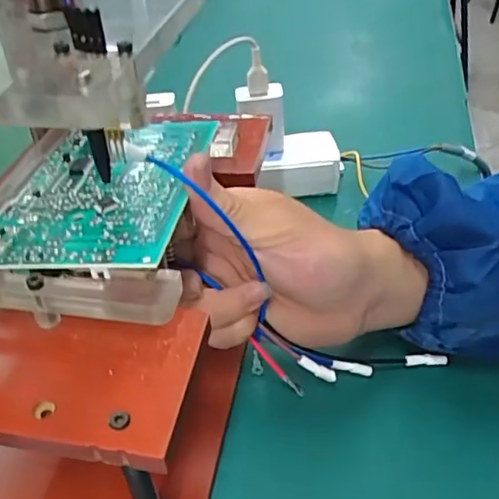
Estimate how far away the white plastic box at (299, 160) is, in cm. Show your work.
Endpoints: (261, 166), (342, 165)
Actual size ≈ 6.6 cm
Apparent size = √((342 − 261)² + (166 − 165)²) = 81 px
Focal length ≈ 550 px
Distance from the camera = focal length × actual size ÷ apparent size = 550 × 6.6 ÷ 81 = 44.8 cm
